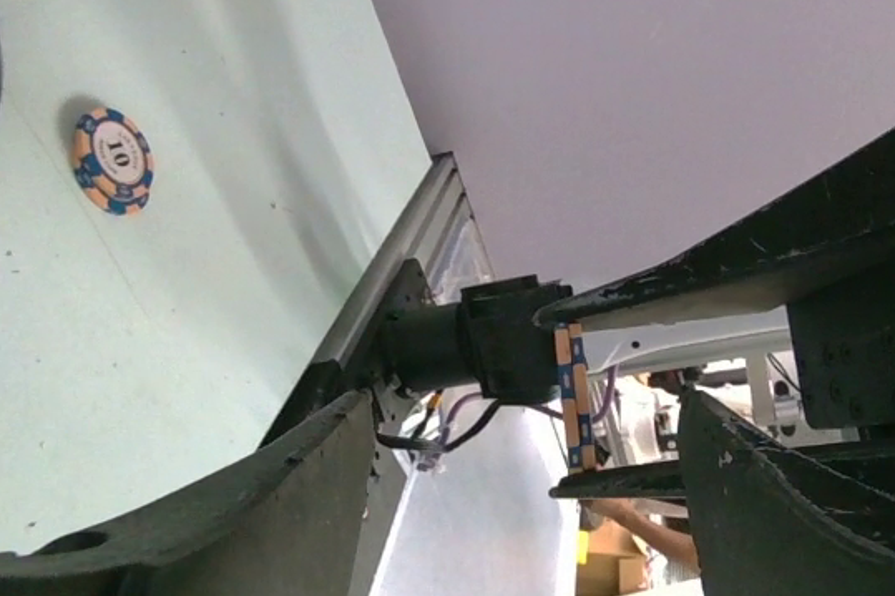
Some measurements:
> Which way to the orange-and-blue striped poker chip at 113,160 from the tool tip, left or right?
left
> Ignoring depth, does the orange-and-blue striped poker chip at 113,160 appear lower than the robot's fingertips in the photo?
no
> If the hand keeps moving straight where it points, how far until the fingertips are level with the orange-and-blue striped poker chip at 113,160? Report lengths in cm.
16.9
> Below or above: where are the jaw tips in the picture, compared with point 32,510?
above
